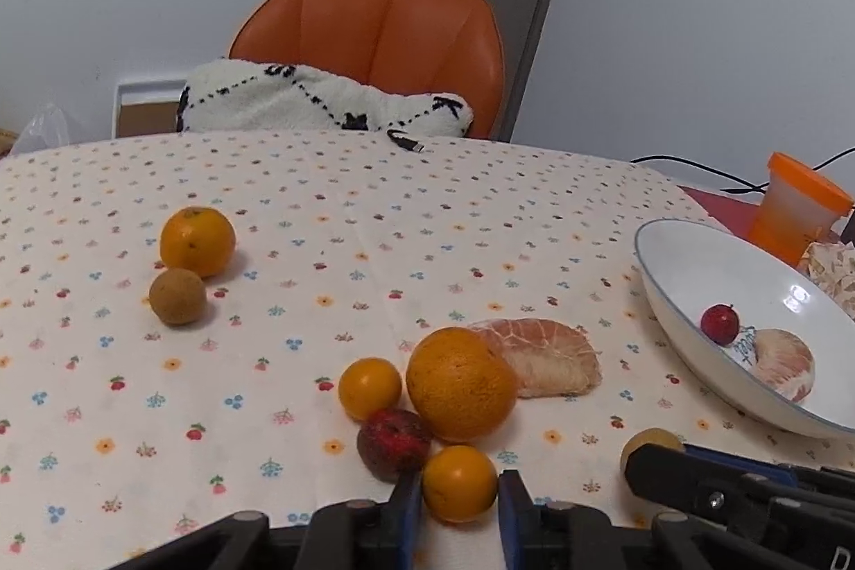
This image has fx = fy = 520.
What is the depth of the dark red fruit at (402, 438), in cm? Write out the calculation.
Physical size ~ 2.3 cm
Edge pixels: (363, 462), (424, 426)
Size in pixels = sqrt((424 - 363)**2 + (462 - 426)**2) = 71 px
Distance from the camera = focal length * physical size / size in pixels = 520 * 2.3 / 71 = 16.8 cm
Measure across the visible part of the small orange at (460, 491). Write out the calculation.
Physical size ~ 2.5 cm
Edge pixels: (460, 445), (460, 524)
Size in pixels = 524 - 445 = 79 px
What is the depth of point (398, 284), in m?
0.25
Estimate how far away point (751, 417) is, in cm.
24.1
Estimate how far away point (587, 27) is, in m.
1.24
